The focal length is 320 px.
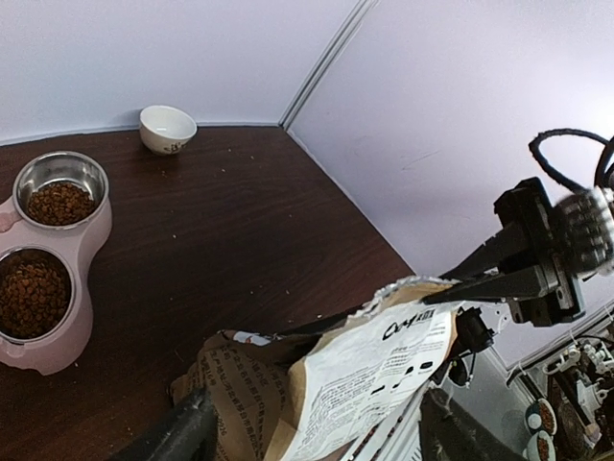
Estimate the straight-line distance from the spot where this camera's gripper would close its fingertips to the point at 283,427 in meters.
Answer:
0.096

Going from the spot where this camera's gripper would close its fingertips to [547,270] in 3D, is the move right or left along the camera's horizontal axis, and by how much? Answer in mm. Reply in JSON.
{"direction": "right", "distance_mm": 147}

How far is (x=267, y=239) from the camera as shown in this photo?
1.941 ft

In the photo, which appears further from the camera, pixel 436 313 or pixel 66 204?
pixel 66 204

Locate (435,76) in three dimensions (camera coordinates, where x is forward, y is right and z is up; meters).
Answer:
(0.707, 0.302, 0.413)

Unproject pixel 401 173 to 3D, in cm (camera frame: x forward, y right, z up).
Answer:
(82.8, 22.9, 17.8)

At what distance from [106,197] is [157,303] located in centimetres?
16.1

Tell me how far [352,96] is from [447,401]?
35.43 inches

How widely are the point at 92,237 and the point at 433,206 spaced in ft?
2.459

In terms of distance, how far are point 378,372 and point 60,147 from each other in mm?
607

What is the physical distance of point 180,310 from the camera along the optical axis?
1.332 feet

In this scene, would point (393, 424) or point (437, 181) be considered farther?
point (437, 181)

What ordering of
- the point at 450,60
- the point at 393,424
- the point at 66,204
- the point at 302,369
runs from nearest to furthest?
the point at 302,369, the point at 66,204, the point at 393,424, the point at 450,60

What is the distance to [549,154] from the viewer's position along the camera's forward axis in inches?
23.33

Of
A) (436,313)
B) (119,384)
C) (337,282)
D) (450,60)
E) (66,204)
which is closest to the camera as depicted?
(436,313)

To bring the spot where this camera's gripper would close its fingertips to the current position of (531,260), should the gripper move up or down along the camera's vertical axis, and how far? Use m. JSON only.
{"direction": "up", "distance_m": 0.040}

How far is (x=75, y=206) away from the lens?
0.357 metres

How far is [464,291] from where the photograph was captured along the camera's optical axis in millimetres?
191

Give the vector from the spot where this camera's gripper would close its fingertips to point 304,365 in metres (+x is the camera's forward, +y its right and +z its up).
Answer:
(0.058, -0.006, -0.009)

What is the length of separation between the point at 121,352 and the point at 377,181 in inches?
29.33

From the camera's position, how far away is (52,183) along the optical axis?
1.165 feet

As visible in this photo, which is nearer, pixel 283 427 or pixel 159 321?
pixel 283 427

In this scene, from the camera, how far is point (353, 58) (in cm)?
81.9

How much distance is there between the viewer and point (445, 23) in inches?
25.47

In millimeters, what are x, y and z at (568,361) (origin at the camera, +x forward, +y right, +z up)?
(902, 954, -456)

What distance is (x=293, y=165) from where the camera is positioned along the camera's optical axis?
82.4 cm

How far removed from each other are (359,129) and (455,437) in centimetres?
88.4
